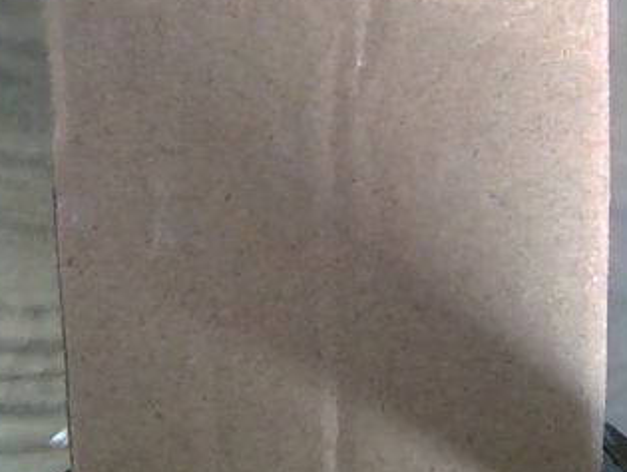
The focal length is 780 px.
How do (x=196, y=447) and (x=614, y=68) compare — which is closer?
(x=196, y=447)

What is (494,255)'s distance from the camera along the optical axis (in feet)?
0.24

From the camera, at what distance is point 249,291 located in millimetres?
72

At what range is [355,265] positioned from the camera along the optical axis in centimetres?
7.2

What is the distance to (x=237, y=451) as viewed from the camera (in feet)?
0.24

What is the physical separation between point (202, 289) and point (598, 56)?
0.138 feet

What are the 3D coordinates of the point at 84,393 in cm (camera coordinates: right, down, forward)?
(-2.0, 1.4, 7.2)

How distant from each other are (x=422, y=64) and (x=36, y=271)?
0.19 meters

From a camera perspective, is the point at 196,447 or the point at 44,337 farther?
the point at 44,337

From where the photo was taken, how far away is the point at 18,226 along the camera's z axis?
0.755ft

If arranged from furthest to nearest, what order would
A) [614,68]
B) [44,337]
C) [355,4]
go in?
[614,68]
[44,337]
[355,4]

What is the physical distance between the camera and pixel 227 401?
0.07 meters

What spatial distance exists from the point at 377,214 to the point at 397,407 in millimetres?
18

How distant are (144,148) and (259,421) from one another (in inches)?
1.06

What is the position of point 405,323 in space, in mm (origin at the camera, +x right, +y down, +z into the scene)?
(9, 8, 72)

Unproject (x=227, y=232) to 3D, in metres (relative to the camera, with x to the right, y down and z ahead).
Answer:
(-0.008, 0.000, 0.071)

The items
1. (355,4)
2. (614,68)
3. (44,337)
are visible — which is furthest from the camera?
(614,68)

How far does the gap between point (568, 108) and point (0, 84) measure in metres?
0.20

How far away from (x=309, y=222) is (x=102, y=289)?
0.02 meters

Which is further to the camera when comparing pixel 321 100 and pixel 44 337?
pixel 44 337

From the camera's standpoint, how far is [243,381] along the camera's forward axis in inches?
2.86

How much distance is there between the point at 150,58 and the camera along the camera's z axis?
69mm

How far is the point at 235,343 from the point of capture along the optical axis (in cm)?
7.2
